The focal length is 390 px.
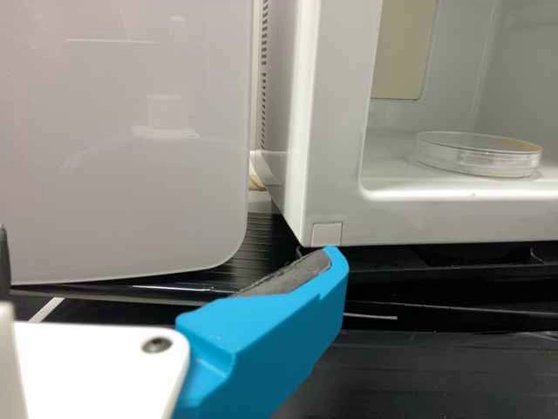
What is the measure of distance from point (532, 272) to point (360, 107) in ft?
0.57

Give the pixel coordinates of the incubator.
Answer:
(418, 209)

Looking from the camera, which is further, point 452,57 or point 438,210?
point 452,57

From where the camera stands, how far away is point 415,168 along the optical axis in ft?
1.05

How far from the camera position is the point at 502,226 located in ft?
0.87

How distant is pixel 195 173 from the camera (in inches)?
9.64

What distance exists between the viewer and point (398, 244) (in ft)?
0.90

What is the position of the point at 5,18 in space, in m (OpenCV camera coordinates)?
(-0.139, -0.097, 0.198)

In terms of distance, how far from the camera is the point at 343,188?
0.24 m

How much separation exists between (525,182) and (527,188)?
0.067ft

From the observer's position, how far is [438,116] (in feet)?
1.66

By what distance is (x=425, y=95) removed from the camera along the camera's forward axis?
0.49 meters

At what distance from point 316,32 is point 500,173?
0.624 ft

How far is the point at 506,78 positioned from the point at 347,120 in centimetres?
36.0

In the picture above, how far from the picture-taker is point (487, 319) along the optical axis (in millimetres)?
253

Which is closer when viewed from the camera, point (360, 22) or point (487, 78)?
point (360, 22)

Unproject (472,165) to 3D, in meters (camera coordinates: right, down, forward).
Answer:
(0.149, -0.033, 0.303)

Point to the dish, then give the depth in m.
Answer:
(477, 154), 0.305 m

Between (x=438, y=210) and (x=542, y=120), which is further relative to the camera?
(x=542, y=120)
